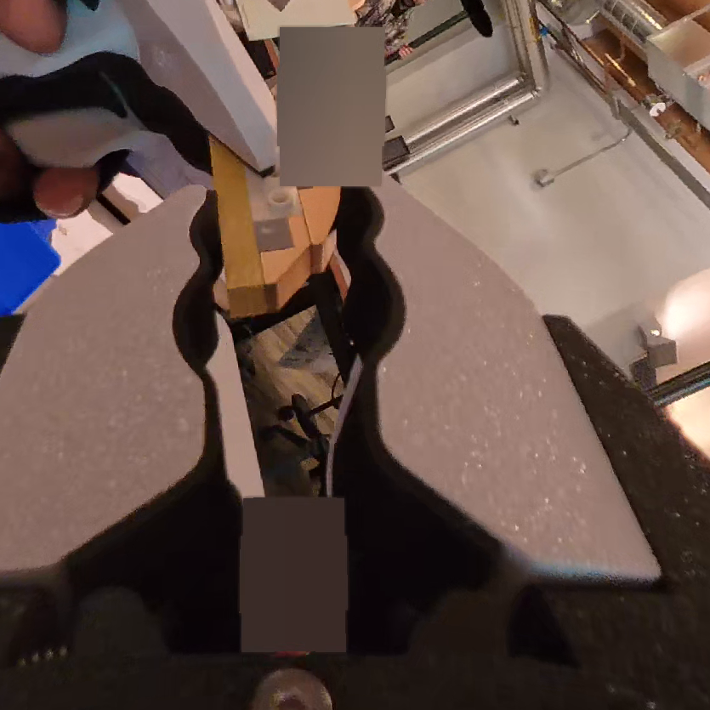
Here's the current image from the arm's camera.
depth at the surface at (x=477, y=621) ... 2.5 inches
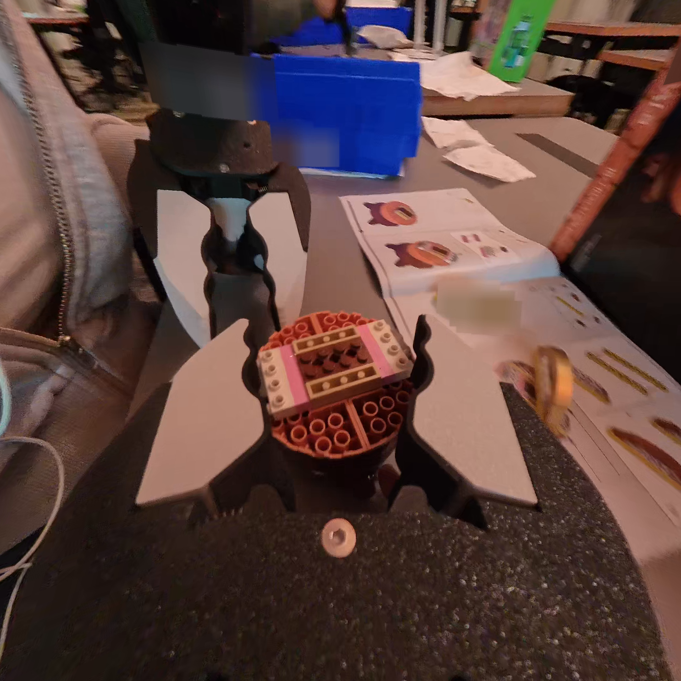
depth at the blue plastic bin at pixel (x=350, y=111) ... 13.8 inches
